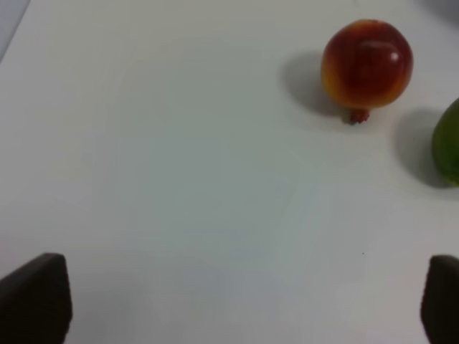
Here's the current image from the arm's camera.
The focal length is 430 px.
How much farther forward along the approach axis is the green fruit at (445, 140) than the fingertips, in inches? Around 9.5 in
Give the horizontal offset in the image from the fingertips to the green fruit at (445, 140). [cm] Right by 17.2 cm
